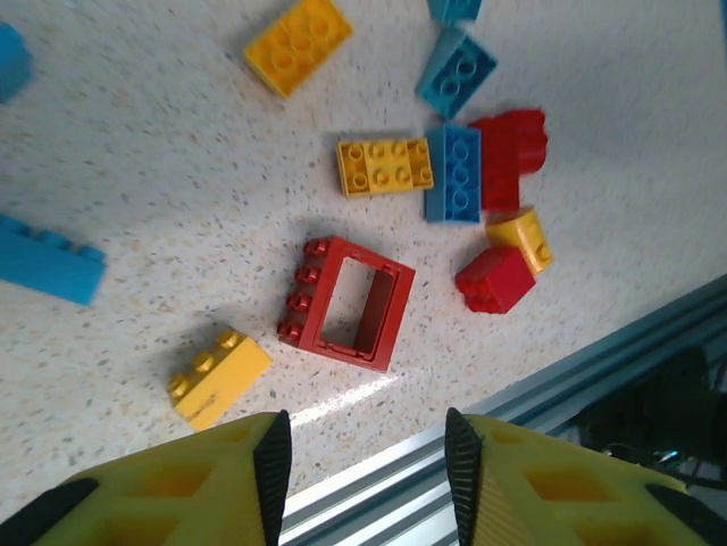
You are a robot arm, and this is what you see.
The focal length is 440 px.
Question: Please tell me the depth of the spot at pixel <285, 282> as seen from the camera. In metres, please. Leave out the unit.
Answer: 0.259

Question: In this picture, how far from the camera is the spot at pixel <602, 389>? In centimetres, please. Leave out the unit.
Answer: 39.7

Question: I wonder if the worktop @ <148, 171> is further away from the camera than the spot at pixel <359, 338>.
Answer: no

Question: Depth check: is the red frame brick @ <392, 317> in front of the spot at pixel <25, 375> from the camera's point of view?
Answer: no

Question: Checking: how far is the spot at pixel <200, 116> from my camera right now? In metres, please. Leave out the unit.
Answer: 0.238

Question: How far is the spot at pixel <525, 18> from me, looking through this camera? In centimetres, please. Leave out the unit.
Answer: 35.3

